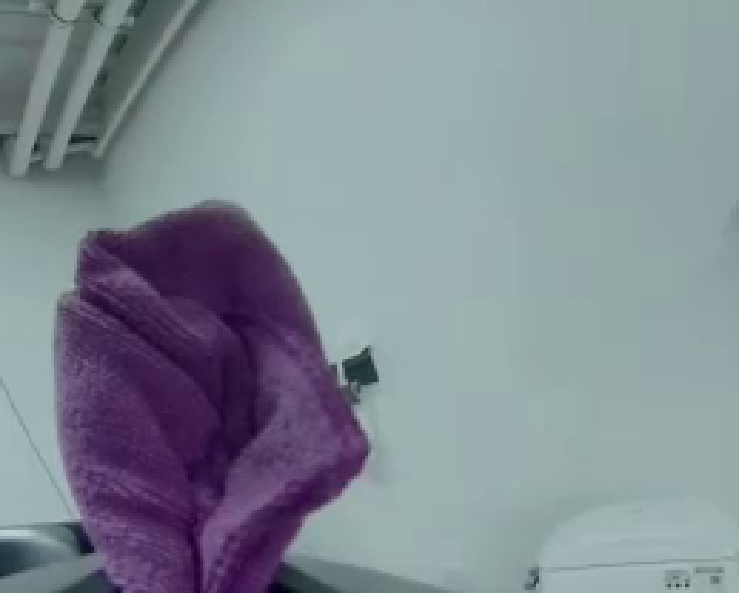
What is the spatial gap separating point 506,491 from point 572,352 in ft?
1.30

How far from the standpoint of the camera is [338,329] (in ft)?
4.36

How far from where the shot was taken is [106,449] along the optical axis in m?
0.07

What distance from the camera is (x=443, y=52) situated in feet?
3.48

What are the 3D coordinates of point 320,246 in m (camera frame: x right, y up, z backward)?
(-0.141, 0.152, -1.322)

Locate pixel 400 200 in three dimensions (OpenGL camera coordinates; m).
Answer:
(0.087, 0.249, -1.179)

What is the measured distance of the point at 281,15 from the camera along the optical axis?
4.134 feet

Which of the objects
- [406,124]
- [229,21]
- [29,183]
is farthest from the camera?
[29,183]

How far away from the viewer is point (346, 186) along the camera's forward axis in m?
1.25

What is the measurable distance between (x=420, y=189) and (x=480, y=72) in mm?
314

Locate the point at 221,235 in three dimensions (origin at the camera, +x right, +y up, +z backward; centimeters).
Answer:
(-3.6, 1.6, -10.4)

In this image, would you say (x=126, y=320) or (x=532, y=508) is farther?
(x=532, y=508)

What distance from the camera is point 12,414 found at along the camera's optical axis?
1244mm

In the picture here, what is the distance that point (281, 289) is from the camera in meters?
0.11

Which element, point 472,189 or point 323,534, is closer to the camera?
point 472,189

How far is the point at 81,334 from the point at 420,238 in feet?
3.65

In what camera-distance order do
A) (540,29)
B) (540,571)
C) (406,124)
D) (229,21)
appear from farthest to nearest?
(229,21) → (406,124) → (540,29) → (540,571)

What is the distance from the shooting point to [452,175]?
1104 mm

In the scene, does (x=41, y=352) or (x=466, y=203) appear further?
(x=41, y=352)

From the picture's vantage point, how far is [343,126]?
4.022ft

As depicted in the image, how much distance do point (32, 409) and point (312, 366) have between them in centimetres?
183.5

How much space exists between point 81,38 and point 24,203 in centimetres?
82.5

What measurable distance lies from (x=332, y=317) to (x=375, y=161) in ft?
1.54
